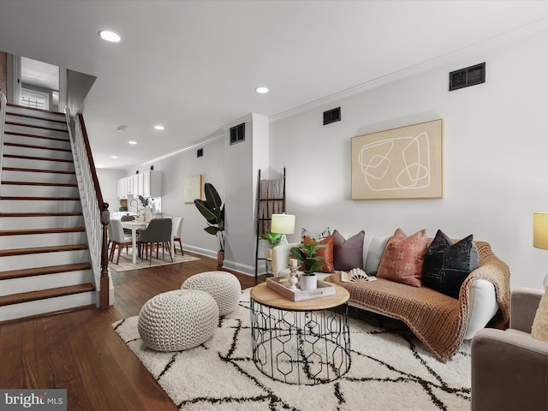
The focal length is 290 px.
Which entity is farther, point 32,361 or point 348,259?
point 348,259

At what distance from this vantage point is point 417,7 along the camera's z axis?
215 cm

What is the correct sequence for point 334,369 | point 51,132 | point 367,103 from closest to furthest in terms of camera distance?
1. point 334,369
2. point 367,103
3. point 51,132

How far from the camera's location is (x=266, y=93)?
3.81m

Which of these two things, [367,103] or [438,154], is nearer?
[438,154]

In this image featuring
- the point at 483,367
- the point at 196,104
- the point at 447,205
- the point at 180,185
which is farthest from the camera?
the point at 180,185

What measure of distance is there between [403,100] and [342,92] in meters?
0.79

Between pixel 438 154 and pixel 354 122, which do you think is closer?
pixel 438 154

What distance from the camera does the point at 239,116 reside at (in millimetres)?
4734

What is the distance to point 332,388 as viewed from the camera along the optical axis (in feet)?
5.66

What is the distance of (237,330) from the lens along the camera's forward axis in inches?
99.5

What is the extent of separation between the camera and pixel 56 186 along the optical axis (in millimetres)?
4090

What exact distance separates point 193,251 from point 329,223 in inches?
165

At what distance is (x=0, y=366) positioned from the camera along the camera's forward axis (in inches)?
77.6

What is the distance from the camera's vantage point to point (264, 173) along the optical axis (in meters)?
4.79

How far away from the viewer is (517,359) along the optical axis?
3.32 ft

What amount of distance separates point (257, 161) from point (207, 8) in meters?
2.65

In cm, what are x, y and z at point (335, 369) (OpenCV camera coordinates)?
(40, 107, 193)

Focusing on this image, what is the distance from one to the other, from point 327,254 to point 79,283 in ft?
9.03

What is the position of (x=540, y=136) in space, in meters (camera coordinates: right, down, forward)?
(2.15, -0.56, 2.37)

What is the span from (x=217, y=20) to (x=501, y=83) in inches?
97.2

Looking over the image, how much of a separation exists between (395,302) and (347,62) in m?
2.33

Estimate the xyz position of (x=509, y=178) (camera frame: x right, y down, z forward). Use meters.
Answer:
(2.01, -0.23, 2.51)
